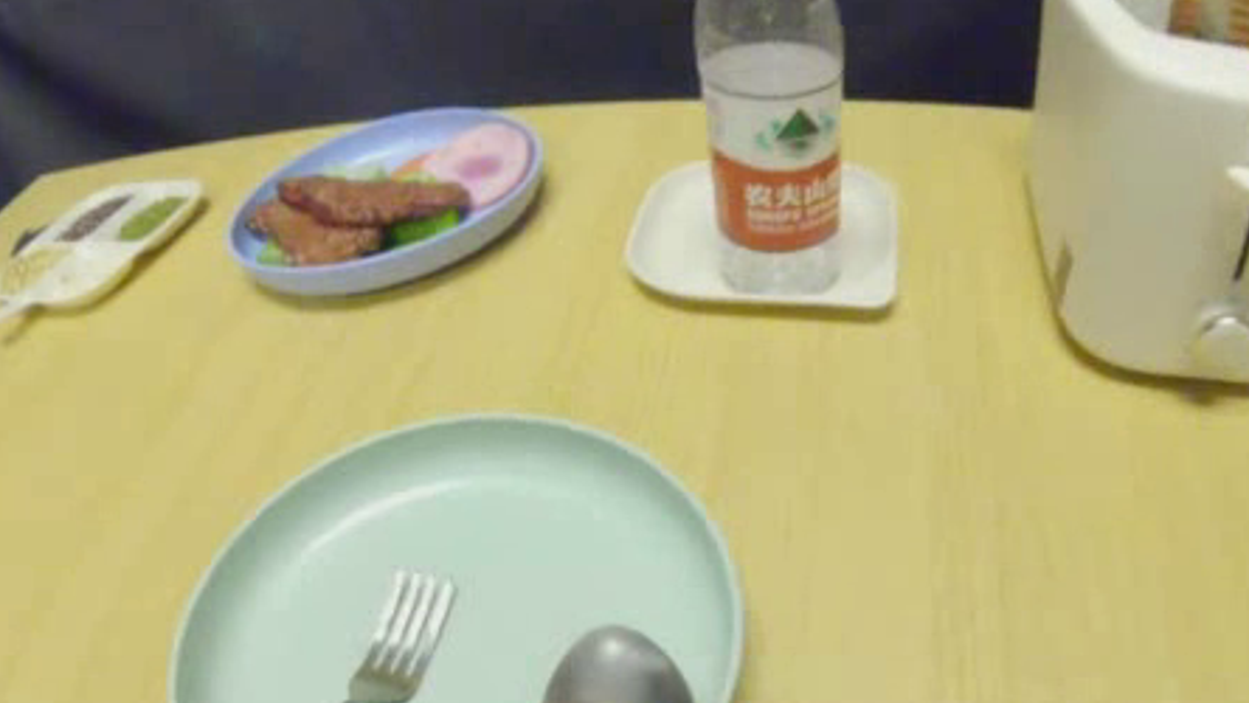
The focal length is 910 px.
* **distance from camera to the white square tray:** 47.8 centimetres
